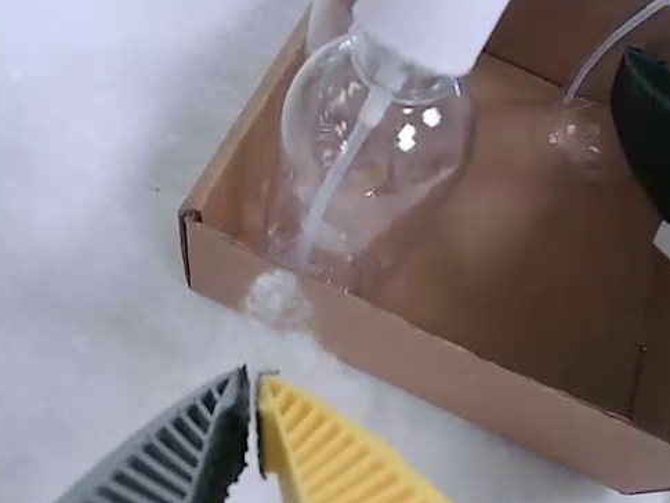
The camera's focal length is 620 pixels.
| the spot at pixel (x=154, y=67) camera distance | 24.1 cm. |
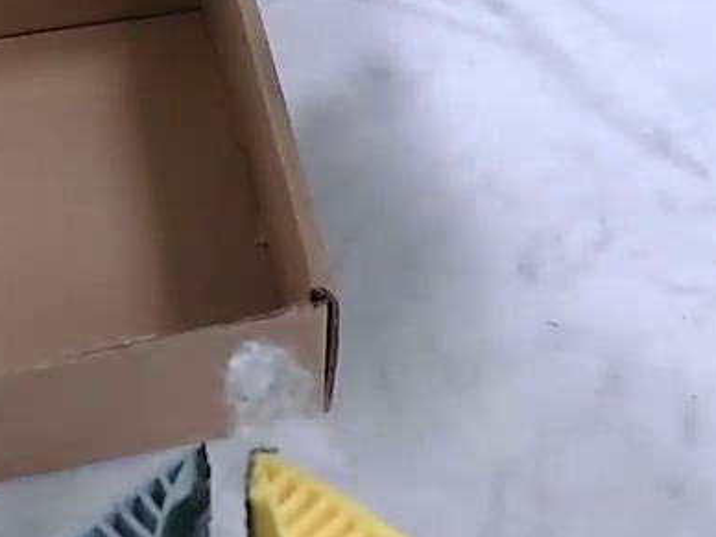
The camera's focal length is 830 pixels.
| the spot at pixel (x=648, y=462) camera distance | 21.6 cm. |
